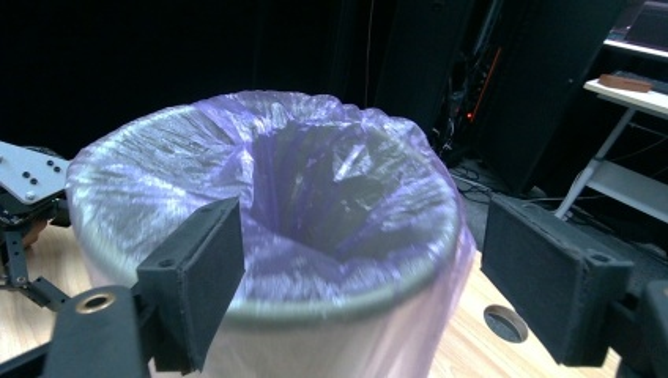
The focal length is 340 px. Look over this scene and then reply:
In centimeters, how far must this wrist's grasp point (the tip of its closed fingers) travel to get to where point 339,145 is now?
13.7

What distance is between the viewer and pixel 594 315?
6.6cm

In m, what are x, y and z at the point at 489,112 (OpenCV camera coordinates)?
(0.890, -0.436, 1.947)

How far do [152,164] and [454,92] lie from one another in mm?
1930

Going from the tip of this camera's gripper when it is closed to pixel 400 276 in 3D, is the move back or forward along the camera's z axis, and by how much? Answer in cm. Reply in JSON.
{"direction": "forward", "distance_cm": 4.0}

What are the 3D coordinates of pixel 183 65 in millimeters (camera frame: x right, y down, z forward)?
(-595, -492, 1355)

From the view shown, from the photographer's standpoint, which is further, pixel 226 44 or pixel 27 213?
pixel 226 44

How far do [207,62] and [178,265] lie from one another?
153.2cm

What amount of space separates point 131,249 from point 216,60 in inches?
57.71

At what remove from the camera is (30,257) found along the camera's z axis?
361mm

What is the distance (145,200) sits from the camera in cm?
16.7

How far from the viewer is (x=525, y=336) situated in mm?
382

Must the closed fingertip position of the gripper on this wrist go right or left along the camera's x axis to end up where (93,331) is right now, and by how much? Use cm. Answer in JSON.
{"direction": "left", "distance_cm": 4.6}

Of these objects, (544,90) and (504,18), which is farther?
(504,18)

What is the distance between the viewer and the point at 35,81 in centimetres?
105.6

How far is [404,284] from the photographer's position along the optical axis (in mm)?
150

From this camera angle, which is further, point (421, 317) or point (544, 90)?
point (544, 90)

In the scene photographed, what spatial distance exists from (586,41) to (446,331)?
59.17 inches

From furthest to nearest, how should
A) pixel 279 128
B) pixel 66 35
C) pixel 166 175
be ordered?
pixel 66 35, pixel 279 128, pixel 166 175

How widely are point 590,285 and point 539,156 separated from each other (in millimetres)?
1740

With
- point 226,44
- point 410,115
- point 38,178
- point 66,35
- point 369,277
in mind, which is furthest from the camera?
point 410,115

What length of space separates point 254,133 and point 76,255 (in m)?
0.29

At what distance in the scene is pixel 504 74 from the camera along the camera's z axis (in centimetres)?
180.8

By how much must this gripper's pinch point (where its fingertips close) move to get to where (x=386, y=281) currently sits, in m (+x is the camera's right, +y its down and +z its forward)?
(0.015, 0.034, 0.037)

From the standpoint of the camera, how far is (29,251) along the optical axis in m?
0.37

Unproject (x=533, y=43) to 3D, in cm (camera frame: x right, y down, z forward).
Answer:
(95.1, -69.3, 161.6)

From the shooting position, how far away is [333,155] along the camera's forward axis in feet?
0.81
